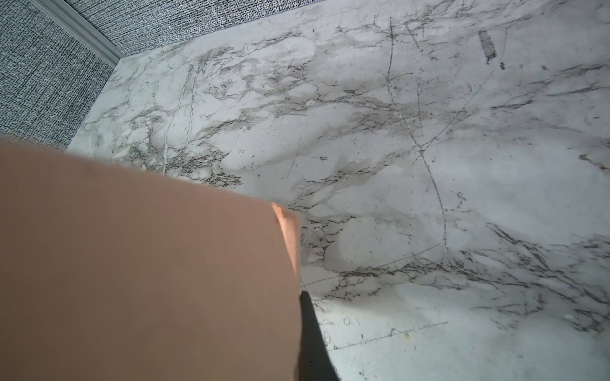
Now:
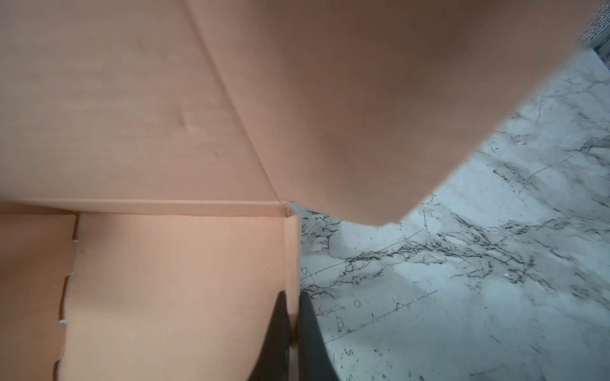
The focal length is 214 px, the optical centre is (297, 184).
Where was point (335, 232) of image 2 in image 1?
[332, 243]
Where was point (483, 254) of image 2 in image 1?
[532, 284]
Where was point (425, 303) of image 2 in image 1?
[428, 334]
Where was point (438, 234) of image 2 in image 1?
[462, 251]
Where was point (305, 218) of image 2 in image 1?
[304, 227]
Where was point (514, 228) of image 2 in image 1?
[602, 247]
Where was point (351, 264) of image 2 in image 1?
[345, 279]
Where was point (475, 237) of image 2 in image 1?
[521, 258]
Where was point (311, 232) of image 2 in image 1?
[308, 242]
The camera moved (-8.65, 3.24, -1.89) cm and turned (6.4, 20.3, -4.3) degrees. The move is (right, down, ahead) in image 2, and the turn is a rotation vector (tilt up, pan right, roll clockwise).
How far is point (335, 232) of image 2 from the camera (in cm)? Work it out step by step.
Same point in image 1: (332, 243)
Lens distortion: small
With the camera's turn undone = (332, 243) rotated by (-6.4, -20.3, 4.3) degrees = (249, 270)
Parallax in x = 249 - 335 = -86 px
Pixels from centre = 249 - 297 = -48 px
Depth = (focal length * move right - pixels from centre * move ahead) / parallax = (214 * (-8.65) - (-48) * (-1.89)) / (-86) = (-1851.1 - 90.72) / (-86) = -1941.82 / (-86) = 22.6 cm
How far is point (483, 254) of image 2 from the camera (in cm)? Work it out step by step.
Same point in image 1: (532, 284)
Lens distortion: small, but non-square pixels can throw off triangulation
Estimated depth: about 21.7 cm
